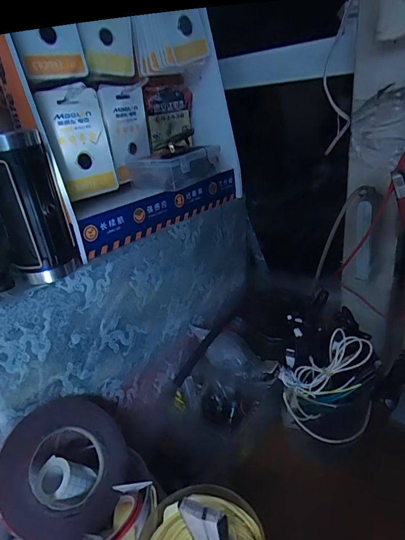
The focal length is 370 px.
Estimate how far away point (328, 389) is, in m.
0.47
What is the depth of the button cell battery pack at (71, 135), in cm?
46.5
